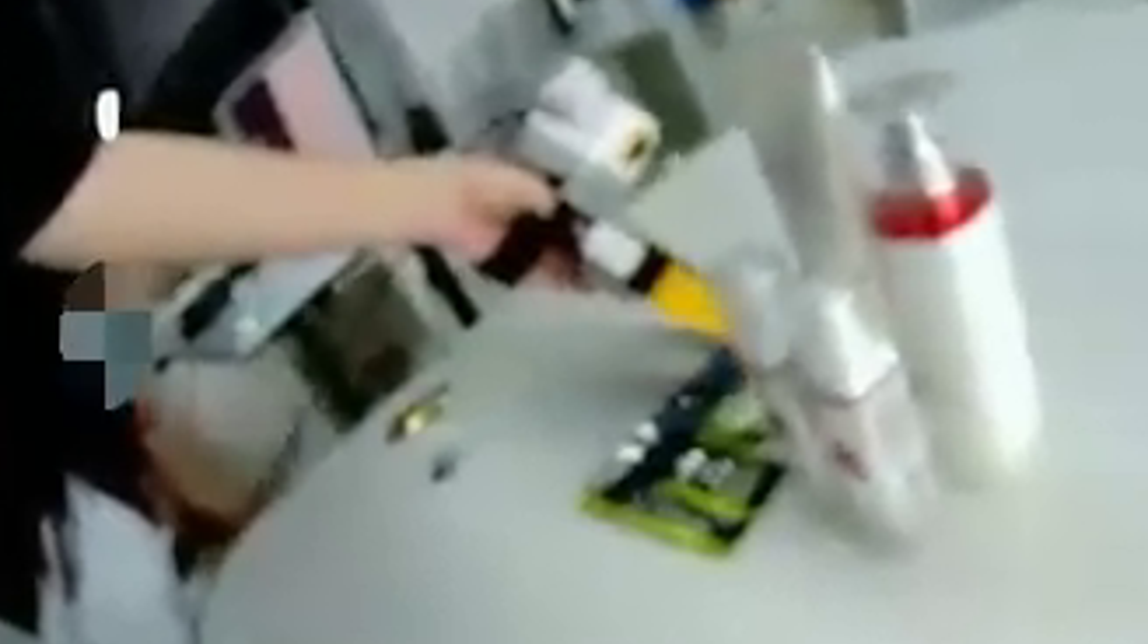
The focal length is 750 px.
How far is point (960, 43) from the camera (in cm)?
89.0
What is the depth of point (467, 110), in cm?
430.2
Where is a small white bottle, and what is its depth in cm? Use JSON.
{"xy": [859, 407], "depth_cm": 25.1}
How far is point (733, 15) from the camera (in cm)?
268.9
